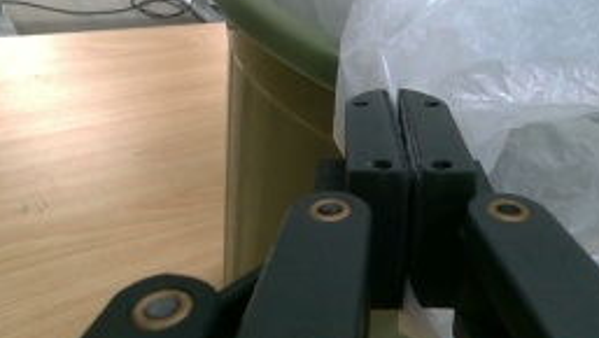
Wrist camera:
Operator: Quick one: the olive-green bin at 269,103 nearer the lens than the point at 192,89?
Robot: Yes
Operator: Could you check if the point at 423,15 is closer to the camera than 300 mm?
Robot: Yes
Operator: What's nearer the camera in this picture, the point at 108,222 or the point at 290,245?
Robot: The point at 290,245
